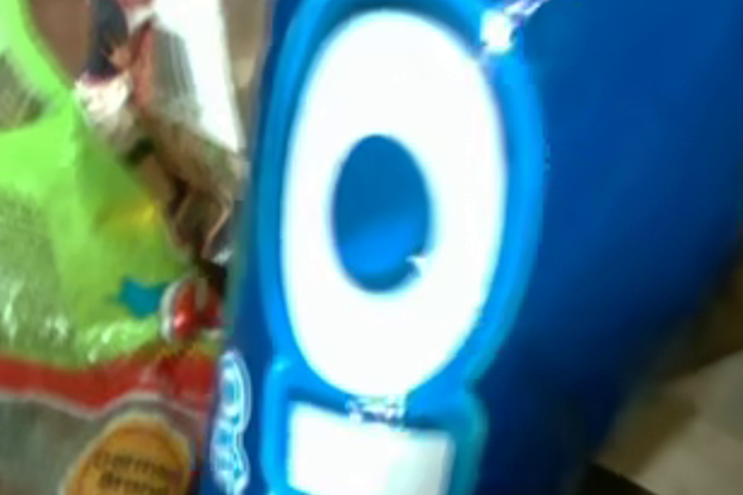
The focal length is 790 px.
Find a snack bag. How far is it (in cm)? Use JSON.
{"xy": [536, 90], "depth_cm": 6.2}
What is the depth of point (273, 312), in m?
0.079
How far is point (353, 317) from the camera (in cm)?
7.3
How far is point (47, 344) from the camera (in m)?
0.149
